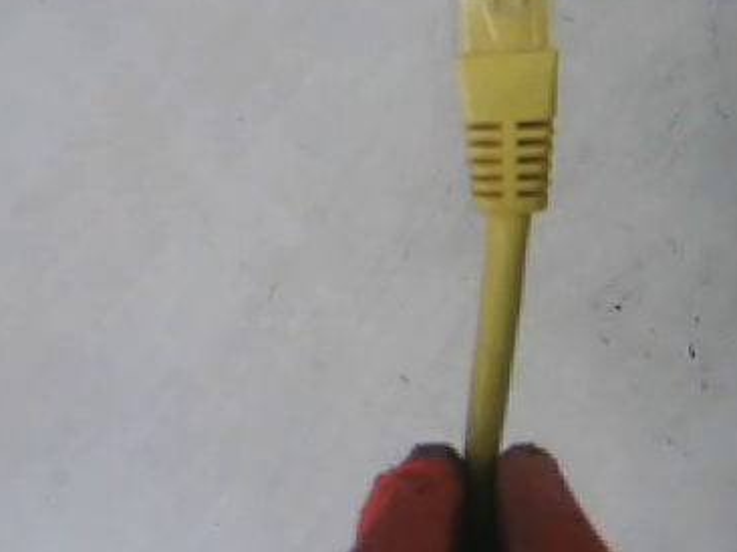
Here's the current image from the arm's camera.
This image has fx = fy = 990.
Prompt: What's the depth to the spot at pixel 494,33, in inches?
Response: 3.9

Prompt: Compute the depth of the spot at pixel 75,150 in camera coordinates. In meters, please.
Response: 0.235

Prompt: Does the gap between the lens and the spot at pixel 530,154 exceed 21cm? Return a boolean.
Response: False

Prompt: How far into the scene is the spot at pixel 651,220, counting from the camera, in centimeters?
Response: 20.0

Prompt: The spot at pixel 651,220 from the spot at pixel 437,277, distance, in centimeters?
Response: 4.7

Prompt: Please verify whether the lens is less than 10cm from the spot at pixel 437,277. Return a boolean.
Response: False

